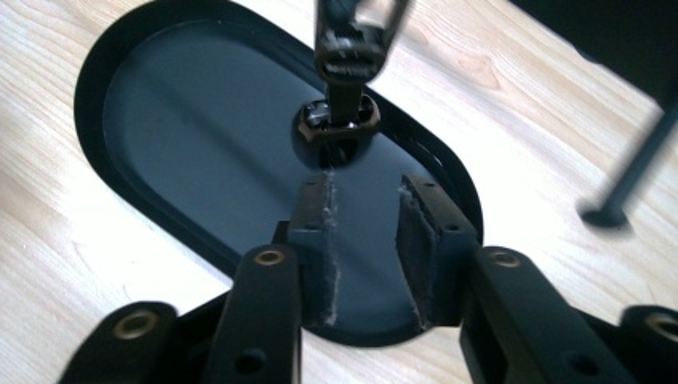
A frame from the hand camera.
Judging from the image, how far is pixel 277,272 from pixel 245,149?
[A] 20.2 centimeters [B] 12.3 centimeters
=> A
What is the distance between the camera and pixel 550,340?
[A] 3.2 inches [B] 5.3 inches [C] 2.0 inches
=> C
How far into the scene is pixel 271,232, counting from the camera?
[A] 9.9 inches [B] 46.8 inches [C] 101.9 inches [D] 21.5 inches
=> A
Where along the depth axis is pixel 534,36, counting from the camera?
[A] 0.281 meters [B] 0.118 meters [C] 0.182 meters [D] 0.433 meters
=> A
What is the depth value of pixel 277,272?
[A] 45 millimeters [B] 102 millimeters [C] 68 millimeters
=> C
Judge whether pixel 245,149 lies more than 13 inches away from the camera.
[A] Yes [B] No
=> B
